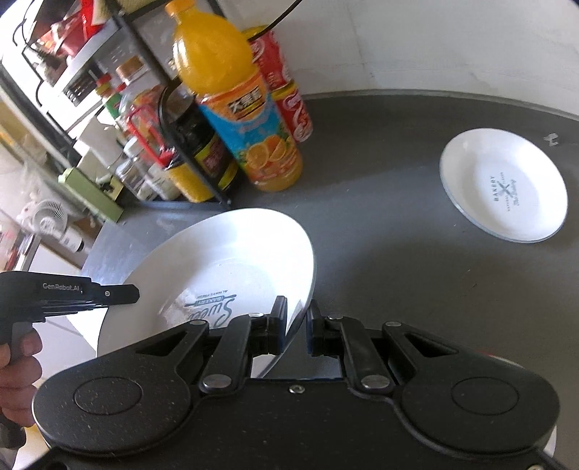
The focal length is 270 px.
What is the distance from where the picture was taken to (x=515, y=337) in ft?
0.602

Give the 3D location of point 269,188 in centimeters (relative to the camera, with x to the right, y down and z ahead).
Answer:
(-3.9, -7.1, 37.0)

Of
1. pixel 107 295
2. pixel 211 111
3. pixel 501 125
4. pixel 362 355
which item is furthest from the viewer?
pixel 501 125

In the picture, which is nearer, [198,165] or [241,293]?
[241,293]

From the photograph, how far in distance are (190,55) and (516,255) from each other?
15.55 inches

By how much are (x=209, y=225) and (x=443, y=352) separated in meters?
0.198

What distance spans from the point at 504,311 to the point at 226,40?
38.1 cm

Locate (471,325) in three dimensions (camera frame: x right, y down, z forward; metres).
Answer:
(0.166, 0.083, 0.208)

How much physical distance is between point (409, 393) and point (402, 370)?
0.019 meters

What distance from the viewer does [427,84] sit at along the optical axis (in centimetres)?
31.5

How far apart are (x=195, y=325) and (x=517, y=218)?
326mm

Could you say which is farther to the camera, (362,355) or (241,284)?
(241,284)

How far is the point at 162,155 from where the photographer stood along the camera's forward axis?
32.5 cm

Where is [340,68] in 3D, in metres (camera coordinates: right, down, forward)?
(0.065, -0.258, 0.345)

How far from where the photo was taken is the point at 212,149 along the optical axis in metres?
0.340

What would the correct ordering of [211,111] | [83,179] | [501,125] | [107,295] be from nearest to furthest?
[107,295], [211,111], [501,125], [83,179]

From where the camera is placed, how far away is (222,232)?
216 millimetres

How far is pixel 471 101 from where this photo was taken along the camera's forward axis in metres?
0.292

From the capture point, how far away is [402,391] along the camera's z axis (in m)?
0.052

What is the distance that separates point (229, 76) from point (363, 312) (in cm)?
27.2

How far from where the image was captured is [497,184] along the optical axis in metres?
0.260

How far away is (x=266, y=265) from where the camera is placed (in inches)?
7.58

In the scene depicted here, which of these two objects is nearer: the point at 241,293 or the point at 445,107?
the point at 241,293
